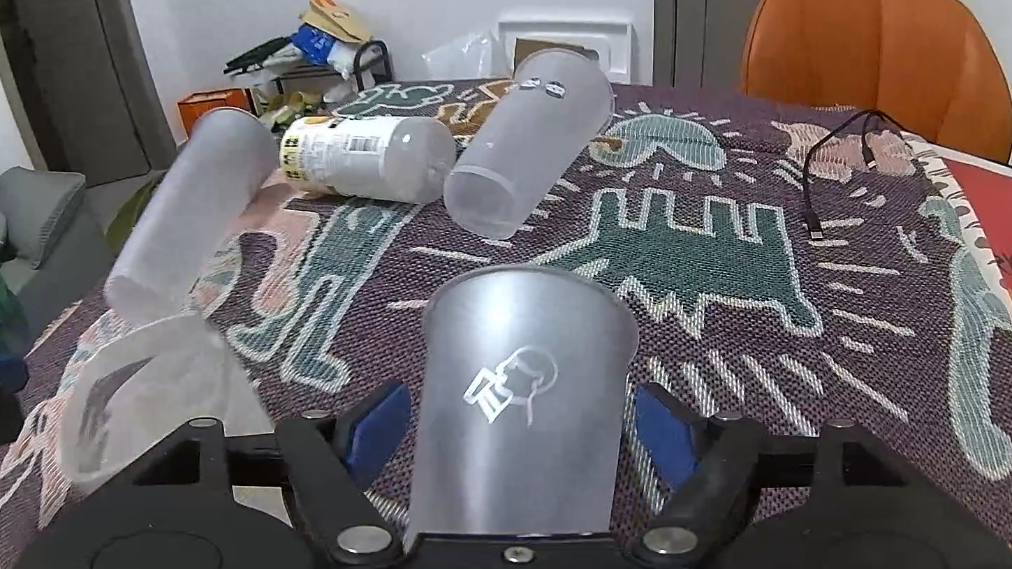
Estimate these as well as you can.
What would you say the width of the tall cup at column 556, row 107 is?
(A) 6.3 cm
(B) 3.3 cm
(A)
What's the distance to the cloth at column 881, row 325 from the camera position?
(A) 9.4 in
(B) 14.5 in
(A)
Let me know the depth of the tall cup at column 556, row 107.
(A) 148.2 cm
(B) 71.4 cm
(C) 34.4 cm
(C)
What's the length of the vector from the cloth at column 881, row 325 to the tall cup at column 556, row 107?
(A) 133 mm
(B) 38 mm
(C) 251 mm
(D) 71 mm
(C)
